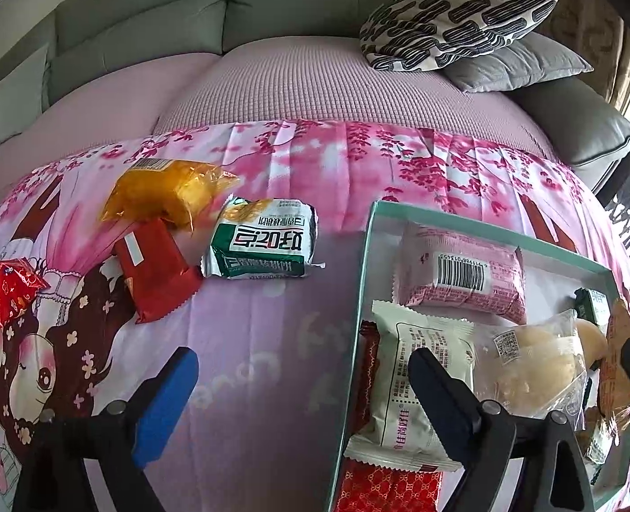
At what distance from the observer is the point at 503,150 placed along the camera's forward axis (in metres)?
0.296

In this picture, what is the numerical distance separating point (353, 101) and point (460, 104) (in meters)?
0.186

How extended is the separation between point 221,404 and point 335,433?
6.5cm

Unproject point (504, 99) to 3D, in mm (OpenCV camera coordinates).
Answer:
(391, -328, 397)

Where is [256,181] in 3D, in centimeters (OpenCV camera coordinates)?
(-5.0, -6.4, 22.7)

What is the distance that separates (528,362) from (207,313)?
19.2 centimetres

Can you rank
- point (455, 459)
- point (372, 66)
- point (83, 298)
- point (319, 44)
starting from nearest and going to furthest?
point (455, 459), point (83, 298), point (372, 66), point (319, 44)

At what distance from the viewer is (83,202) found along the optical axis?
0.687 feet

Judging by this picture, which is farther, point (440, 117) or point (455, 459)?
point (440, 117)

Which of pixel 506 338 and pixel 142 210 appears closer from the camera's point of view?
pixel 506 338

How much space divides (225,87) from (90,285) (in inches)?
13.65

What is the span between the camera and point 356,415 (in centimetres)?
11.5

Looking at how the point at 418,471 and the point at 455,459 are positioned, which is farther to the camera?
the point at 418,471

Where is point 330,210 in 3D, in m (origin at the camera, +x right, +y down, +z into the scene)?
(0.012, -0.035, 0.210)

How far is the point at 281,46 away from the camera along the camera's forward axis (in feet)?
1.641

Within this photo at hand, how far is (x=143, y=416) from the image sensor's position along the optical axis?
58mm

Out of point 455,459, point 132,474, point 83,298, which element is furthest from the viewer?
point 83,298

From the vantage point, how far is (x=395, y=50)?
1.196ft

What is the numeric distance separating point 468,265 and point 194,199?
0.188 metres

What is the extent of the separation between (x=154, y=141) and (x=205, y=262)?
23.1 centimetres

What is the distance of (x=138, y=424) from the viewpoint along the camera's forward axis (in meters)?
0.055

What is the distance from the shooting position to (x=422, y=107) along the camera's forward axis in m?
0.330

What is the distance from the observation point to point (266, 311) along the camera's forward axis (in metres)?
0.163
